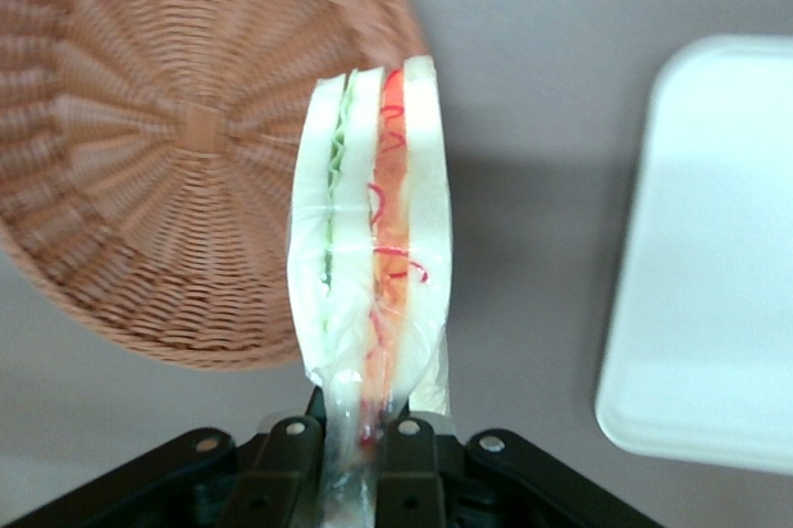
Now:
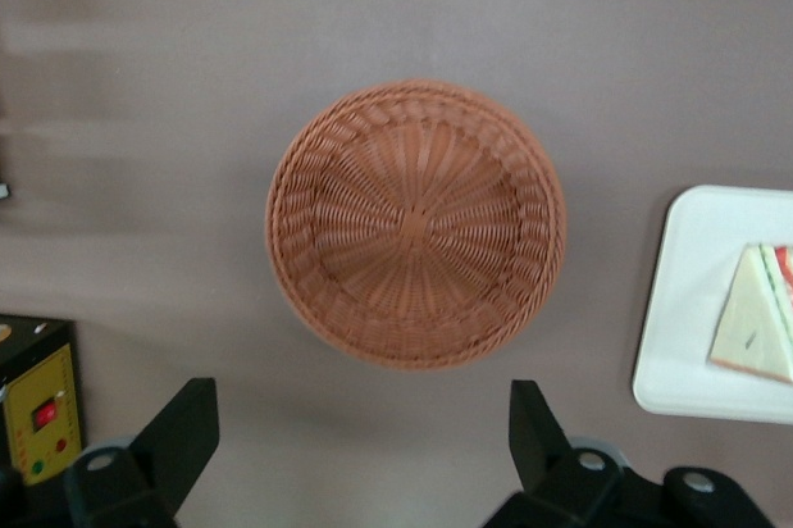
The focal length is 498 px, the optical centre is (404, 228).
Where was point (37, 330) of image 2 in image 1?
out of view
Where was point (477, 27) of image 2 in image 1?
out of view
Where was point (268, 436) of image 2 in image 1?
[61, 453]
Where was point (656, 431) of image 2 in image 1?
[638, 479]
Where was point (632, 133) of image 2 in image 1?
out of view
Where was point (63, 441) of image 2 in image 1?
out of view
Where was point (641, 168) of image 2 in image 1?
[599, 13]
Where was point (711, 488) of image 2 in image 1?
on the gripper
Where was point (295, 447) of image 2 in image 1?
[99, 471]
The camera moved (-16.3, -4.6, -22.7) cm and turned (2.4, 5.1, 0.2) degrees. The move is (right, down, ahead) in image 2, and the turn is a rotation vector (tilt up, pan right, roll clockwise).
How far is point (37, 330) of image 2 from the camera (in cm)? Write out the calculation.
Match in image 1: out of view, so can't triangulate
Estimated depth ~ 55.8 cm
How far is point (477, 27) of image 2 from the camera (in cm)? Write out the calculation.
Match in image 1: out of view, so can't triangulate
Estimated depth ~ 48.7 cm
